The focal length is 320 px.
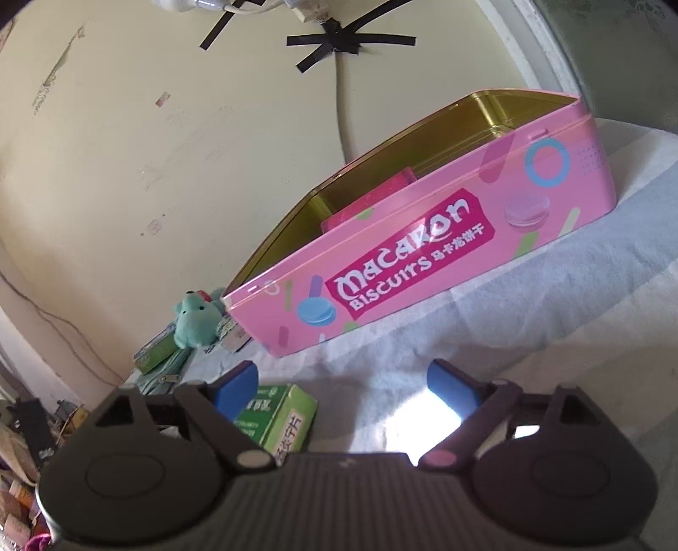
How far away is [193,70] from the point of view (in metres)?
0.400

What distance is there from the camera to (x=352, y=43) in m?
0.387

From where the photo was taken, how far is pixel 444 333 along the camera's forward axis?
169mm

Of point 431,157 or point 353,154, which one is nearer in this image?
point 431,157

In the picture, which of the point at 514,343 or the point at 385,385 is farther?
the point at 385,385

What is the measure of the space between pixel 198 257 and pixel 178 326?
0.226 m

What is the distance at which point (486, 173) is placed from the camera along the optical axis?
0.145 metres

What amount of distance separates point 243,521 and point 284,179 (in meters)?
0.535

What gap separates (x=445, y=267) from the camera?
0.183 m

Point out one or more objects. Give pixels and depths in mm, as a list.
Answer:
- tin (423,254): 181 mm
- carton (279,419): 157 mm

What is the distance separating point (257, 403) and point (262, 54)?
0.515 m

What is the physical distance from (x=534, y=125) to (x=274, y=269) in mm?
179

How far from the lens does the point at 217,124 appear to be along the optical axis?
45.6 cm

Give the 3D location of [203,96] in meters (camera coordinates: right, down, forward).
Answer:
(-0.248, -0.339, 0.427)

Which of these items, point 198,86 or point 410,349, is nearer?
point 410,349

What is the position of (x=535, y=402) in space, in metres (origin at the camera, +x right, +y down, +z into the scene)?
(0.056, 0.033, 0.079)

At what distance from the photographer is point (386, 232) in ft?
0.577

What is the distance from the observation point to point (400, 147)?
0.417m
